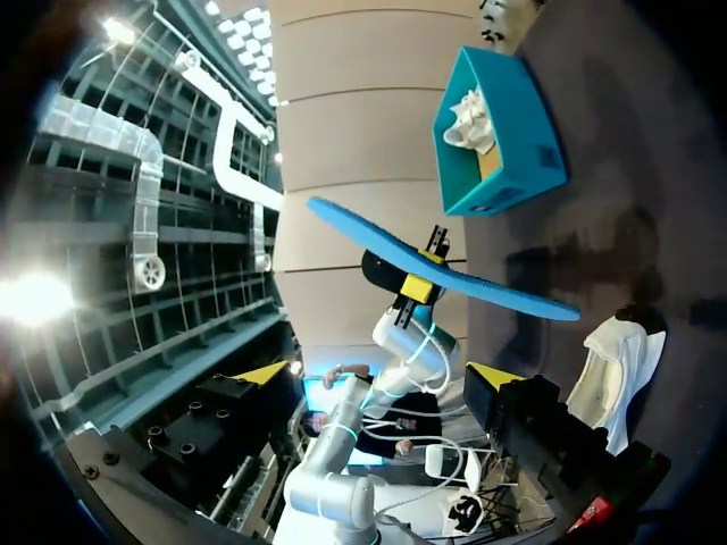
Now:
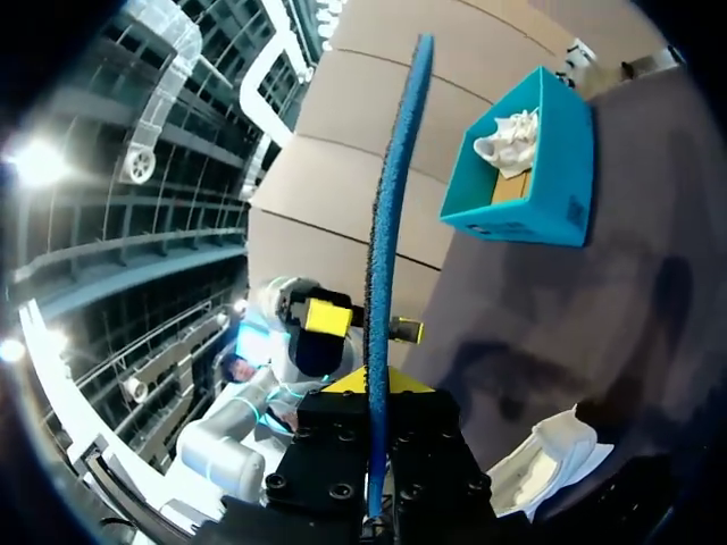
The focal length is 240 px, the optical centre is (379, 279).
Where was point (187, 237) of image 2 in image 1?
[222, 323]
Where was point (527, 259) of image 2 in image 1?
[530, 214]
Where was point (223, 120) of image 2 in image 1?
[211, 206]
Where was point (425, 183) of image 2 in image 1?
[419, 188]
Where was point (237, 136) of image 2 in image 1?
[231, 215]
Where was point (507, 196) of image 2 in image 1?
[490, 169]
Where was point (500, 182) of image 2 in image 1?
[481, 159]
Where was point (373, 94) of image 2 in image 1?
[337, 129]
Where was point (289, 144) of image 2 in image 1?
[283, 204]
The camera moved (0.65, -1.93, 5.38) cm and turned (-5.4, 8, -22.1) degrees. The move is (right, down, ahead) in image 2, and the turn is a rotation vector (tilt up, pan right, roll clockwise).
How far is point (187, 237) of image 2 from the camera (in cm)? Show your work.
Same point in image 1: (222, 323)
Lens distortion: too large to triangulate
Estimated depth ≈ 455.8 cm
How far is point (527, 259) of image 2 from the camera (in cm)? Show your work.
Same point in image 1: (530, 214)
Lens distortion: too large to triangulate
Estimated depth ≈ 40.8 cm
